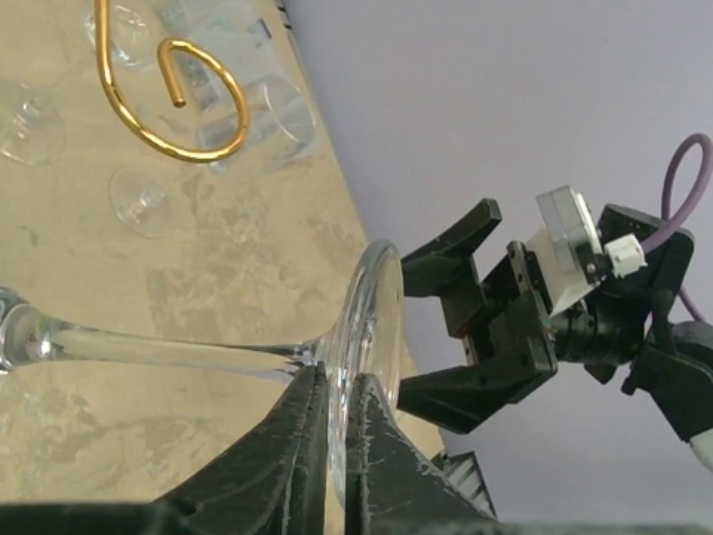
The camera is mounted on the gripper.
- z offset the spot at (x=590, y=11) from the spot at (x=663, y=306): 33.8 centimeters
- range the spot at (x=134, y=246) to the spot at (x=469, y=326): 28.9 centimeters
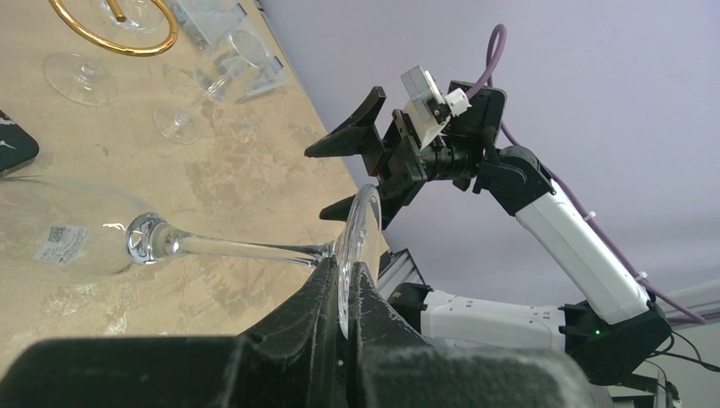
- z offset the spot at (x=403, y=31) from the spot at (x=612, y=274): 34.4 centimeters
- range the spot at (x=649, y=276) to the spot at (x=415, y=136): 63.9 centimeters
